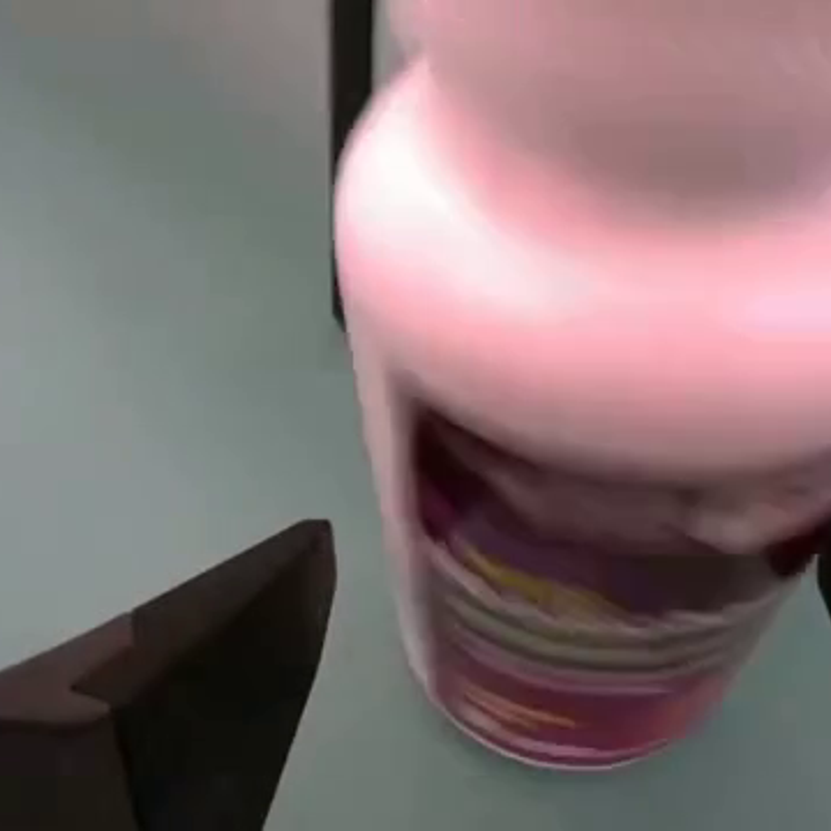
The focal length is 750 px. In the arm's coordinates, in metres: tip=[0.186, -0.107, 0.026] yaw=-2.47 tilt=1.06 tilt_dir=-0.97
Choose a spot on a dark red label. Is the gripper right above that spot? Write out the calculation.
Dark red label: at (571, 550)
Spot straight below the gripper: (528, 668)
Error right in the image ≈ -0.007 m, ignoring height (the point only appears right of the landing spot because of the viewpoint)
Error up in the image ≈ -0.019 m, ignoring height (the point only appears above the landing spot because of the viewpoint)
Image right, in the arm's axes = (cos(yaw), sin(yaw)) = (cos(-2.47), sin(-2.47)) = (-0.783, -0.622)
Image up, in the arm's axes = (-sin(yaw), cos(yaw)) = (0.622, -0.783)
Move = error right × image right + error up × image up = -0.007 × (-0.783, -0.622) + (-0.019) × (0.622, -0.783) = (-0.006, 0.019) m
Target = tip + move = (0.186, -0.107) + (-0.006, 0.019) = (0.180, -0.088) m
Distance to move = √((-0.006)² + 0.019²) = 0.01992 m
Lined up (within 0.02 m)? 0.01992 < 0.02, so yes
